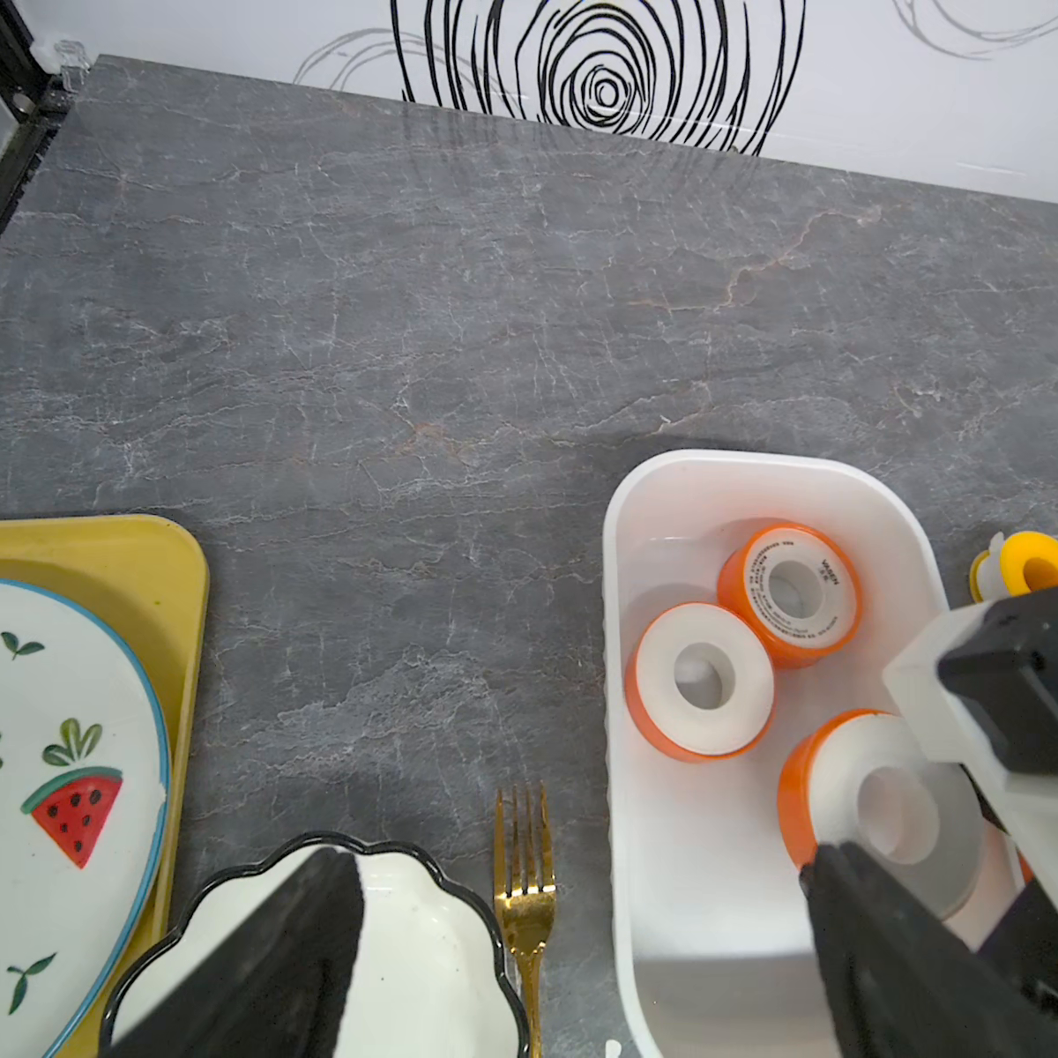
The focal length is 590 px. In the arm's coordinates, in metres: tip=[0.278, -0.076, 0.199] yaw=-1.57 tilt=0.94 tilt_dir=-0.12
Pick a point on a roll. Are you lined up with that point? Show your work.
Roll: pixel (697, 677)
Going straight down, the gripper lands at: (514, 855)
Gap right in the image ≈ 0.088 m
Gap up in the image ≈ 0.075 m
Image right, in the arm's axes = (cos(yaw), sin(yaw)) = (cos(-1.57), sin(-1.57)) = (0.001, -1.000)
Image up, in the arm's axes = (-sin(yaw), cos(yaw)) = (1.000, 0.001)
Move = gap right × image right + gap up × image up = 0.088 × (0.001, -1.000) + 0.075 × (1.000, 0.001) = (0.075, -0.088) m
New position = tip + move = (0.278, -0.076) + (0.075, -0.088) = (0.353, -0.164) m
Distance to move = √(0.075² + (-0.088)²) = 0.116 m
Lined up (within 0.02 m)? 0.116 ≥ 0.02, so no
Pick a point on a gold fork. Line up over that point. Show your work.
Gold fork: pixel (527, 872)
Going straight down, the gripper lands at: (514, 855)
Gap right in the image ≈ 0.006 m
Gap up in the image ≈ -0.006 m
Image right, in the arm's axes = (cos(yaw), sin(yaw)) = (cos(-1.57), sin(-1.57)) = (0.001, -1.000)
Image up, in the arm's axes = (-sin(yaw), cos(yaw)) = (1.000, 0.001)
Move = gap right × image right + gap up × image up = 0.006 × (0.001, -1.000) + (-0.006) × (1.000, 0.001) = (-0.006, -0.006) m
New position = tip + move = (0.278, -0.076) + (-0.006, -0.006) = (0.272, -0.082) m
Distance to move = √((-0.006)² + (-0.006)²) = 0.008 m
Lined up already (within 0.02 m)? 0.008 < 0.02, so yes
